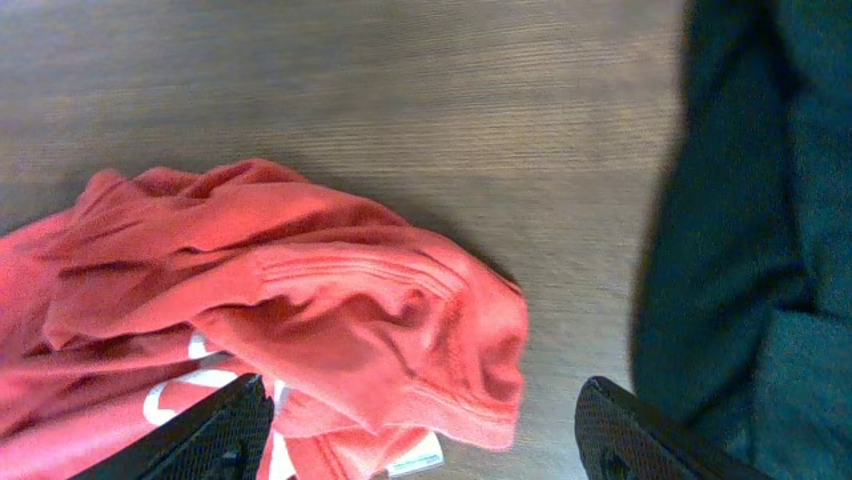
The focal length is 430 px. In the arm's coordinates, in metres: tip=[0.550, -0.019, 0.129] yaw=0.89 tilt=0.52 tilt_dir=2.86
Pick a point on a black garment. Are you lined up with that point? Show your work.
Black garment: at (743, 335)
Spot straight below the gripper: (475, 325)
Error right in the image ≈ 0.118 m
Error up in the image ≈ -0.002 m
Image right, in the arm's axes = (cos(yaw), sin(yaw)) = (cos(0.89), sin(0.89)) = (0.629, 0.777)
Image up, in the arm's axes = (-sin(yaw), cos(yaw)) = (-0.777, 0.629)
Move = error right × image right + error up × image up = 0.118 × (0.629, 0.777) + (-0.002) × (-0.777, 0.629) = (0.076, 0.090) m
New position = tip + move = (0.550, -0.019) + (0.076, 0.090) = (0.626, 0.071) m
Distance to move = √(0.076² + 0.090²) = 0.118 m
Lined up (within 0.02 m)? 0.118 ≥ 0.02, so no
